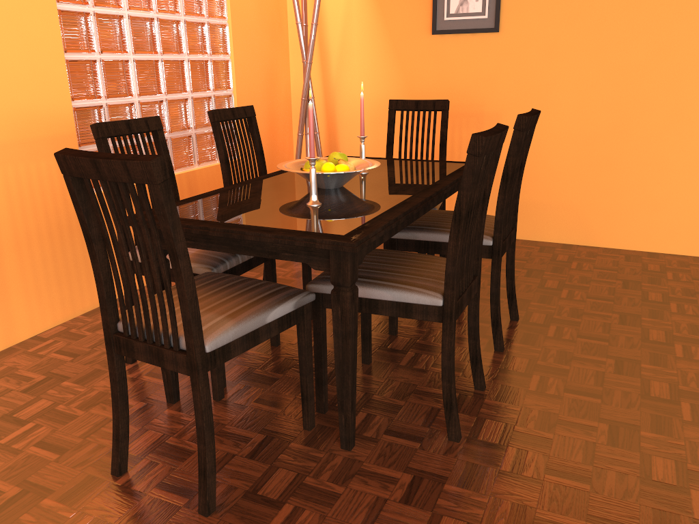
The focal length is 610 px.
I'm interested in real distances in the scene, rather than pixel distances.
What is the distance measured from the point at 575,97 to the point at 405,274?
2.00m

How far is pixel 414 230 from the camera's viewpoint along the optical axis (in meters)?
2.09

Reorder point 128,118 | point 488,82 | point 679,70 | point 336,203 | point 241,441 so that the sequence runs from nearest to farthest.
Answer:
point 241,441
point 336,203
point 128,118
point 679,70
point 488,82

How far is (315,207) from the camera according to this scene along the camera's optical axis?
1.69 meters

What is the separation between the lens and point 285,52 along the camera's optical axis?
366 centimetres

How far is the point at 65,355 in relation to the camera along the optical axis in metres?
2.12

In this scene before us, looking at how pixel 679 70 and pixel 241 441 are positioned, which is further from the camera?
pixel 679 70

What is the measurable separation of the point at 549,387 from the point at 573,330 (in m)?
0.47

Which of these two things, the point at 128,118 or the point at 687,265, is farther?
the point at 687,265

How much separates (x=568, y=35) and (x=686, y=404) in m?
2.01

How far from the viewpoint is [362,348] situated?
79.2 inches

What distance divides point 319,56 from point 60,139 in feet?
5.87

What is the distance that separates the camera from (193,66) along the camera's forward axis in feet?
9.68

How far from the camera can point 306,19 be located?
340 centimetres

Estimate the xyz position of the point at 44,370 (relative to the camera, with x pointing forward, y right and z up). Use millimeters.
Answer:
(2026, -1020, -362)

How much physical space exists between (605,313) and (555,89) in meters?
1.32

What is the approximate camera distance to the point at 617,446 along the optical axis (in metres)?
1.57

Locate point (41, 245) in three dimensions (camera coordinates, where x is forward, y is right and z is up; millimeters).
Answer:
(2275, -1156, 63)

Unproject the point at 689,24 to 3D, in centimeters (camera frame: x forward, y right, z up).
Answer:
(281, 158, 110)

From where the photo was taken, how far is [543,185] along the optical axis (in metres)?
3.30

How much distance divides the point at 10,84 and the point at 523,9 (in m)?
2.38

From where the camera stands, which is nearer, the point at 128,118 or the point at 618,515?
the point at 618,515

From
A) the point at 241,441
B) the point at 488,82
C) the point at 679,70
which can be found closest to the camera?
the point at 241,441
